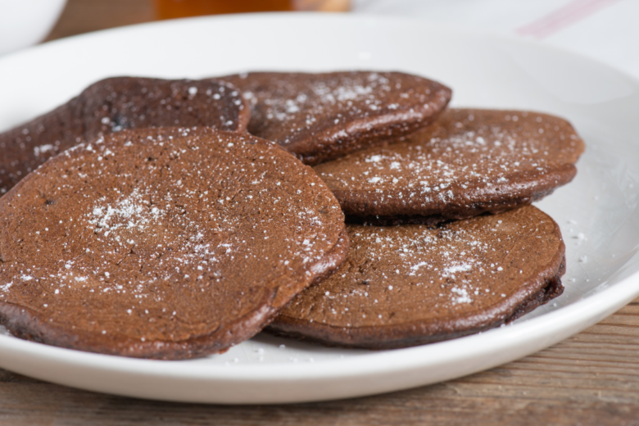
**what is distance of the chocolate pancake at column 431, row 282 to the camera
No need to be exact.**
Approximately 10 in

